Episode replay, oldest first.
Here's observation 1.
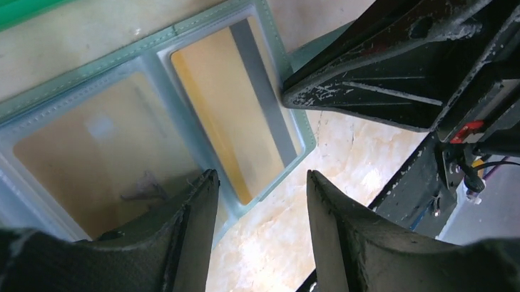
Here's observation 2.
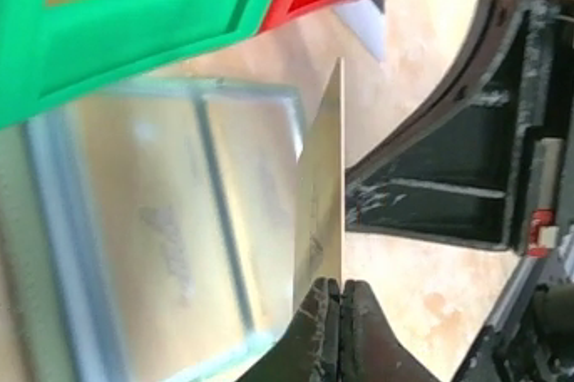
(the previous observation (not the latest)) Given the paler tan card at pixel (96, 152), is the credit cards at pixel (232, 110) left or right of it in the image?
right
